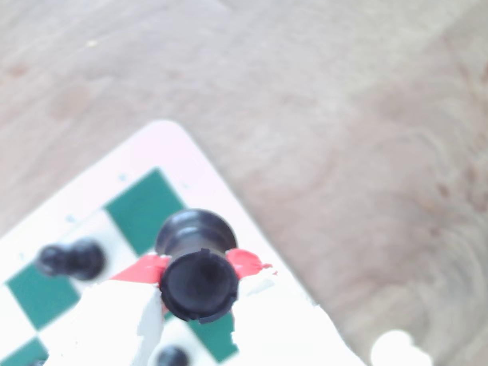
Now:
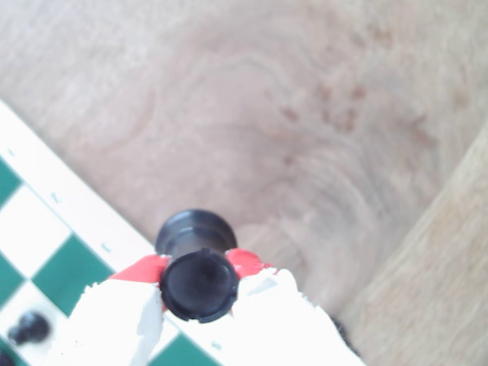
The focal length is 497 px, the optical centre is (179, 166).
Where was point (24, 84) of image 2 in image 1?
[208, 117]
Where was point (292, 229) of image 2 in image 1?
[425, 292]
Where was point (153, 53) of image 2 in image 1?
[339, 113]
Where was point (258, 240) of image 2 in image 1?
[397, 300]
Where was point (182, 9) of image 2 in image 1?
[367, 74]
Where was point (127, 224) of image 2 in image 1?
[295, 271]
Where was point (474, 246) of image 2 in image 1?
out of view
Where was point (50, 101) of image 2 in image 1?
[235, 140]
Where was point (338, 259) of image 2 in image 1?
[455, 320]
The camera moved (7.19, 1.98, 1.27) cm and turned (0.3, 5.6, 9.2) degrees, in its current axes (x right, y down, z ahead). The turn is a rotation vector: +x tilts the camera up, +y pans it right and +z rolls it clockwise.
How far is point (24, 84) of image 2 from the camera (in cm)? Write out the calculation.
Match in image 1: (208, 117)
Lens distortion: too large to triangulate
Estimated depth ~ 26.4 cm
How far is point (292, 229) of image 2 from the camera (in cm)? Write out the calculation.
Match in image 1: (425, 292)
Lens distortion: too large to triangulate
Estimated depth ~ 24.1 cm
